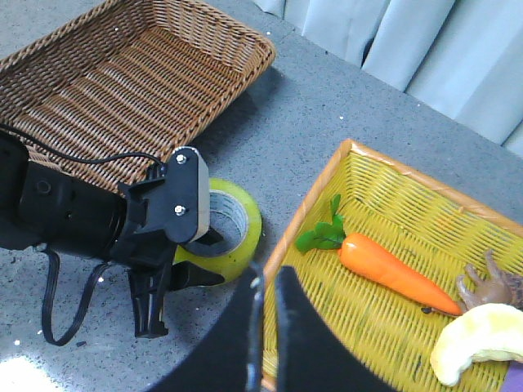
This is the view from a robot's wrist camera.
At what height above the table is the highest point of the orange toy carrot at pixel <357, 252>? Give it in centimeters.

It reaches 5.3 cm.

